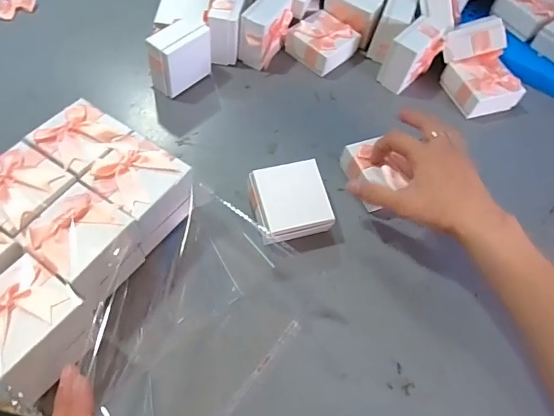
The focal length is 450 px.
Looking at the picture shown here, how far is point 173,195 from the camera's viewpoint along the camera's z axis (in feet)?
1.357

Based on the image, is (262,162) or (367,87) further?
(367,87)

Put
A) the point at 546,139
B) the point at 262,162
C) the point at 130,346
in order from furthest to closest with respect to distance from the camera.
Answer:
1. the point at 546,139
2. the point at 262,162
3. the point at 130,346

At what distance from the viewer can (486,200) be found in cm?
41.3

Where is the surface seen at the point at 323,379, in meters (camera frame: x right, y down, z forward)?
(0.040, 0.149, 0.402)

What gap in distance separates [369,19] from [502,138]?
0.748 feet

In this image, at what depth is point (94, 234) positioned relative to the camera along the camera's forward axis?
35.5 cm

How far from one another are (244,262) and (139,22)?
37.4 cm

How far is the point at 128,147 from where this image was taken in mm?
408

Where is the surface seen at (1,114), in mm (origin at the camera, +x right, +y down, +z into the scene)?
(-336, -114, 530)

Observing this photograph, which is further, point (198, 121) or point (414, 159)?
point (198, 121)

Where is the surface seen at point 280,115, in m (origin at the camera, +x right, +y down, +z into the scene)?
(0.004, -0.114, 0.556)

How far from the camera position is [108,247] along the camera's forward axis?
0.351m

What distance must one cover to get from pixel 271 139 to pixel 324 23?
0.192 metres

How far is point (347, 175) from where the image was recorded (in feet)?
1.678

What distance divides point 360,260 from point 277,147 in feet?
0.538

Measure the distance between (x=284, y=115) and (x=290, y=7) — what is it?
0.467 ft

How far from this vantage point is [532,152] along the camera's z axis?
1.917 ft

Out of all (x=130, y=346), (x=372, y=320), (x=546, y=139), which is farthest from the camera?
(x=546, y=139)

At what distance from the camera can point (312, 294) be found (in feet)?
1.411

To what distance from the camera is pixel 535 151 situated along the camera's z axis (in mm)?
585

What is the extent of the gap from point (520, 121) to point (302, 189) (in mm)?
341

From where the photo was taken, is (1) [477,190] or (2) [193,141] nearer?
(1) [477,190]
